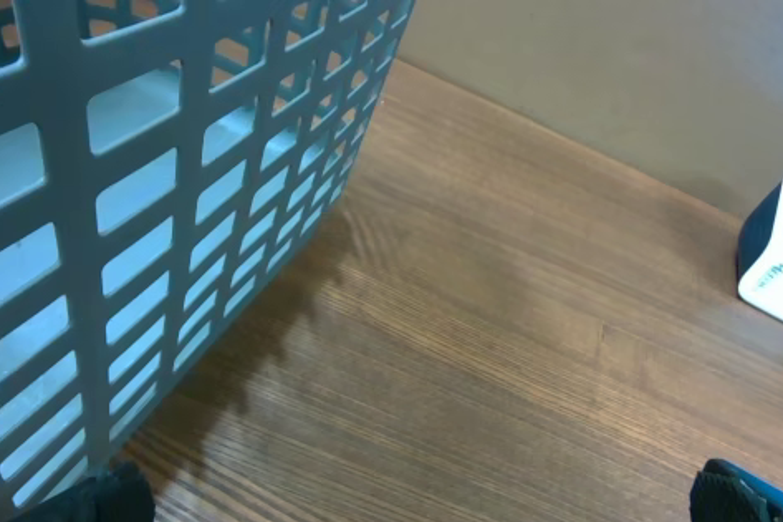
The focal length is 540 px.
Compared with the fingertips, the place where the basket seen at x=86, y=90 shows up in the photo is higher.
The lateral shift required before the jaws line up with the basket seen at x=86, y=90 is 5.9 cm to the left.
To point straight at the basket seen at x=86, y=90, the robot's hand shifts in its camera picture up.
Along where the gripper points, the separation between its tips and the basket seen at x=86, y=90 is 2.9 cm.
